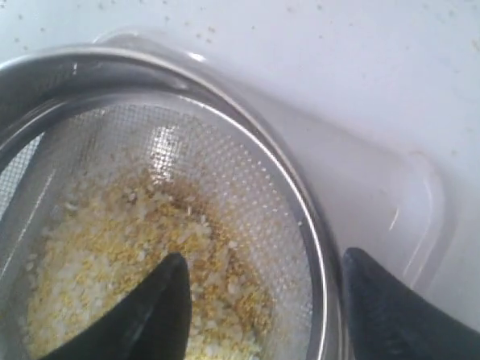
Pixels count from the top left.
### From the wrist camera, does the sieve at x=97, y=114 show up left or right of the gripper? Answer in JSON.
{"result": "left"}

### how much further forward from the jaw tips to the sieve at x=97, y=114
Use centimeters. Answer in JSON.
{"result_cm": 9.8}

